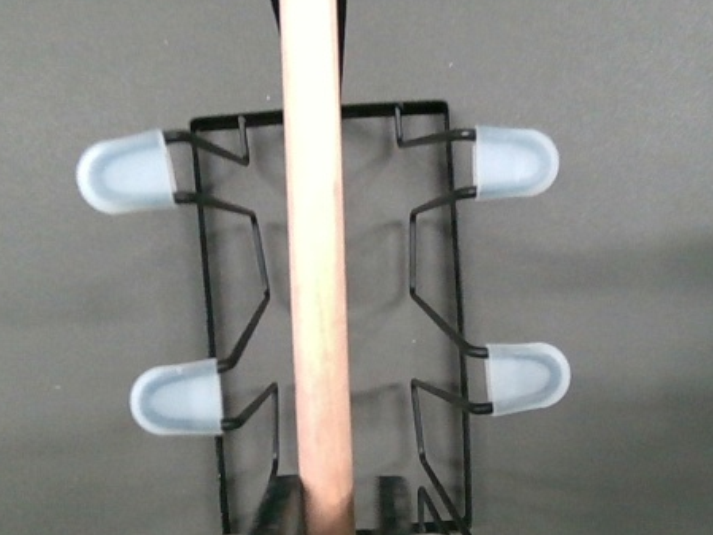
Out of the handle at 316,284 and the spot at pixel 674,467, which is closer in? The handle at 316,284.
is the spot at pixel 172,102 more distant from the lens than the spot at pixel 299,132 Yes.
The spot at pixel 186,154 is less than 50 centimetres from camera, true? Yes.
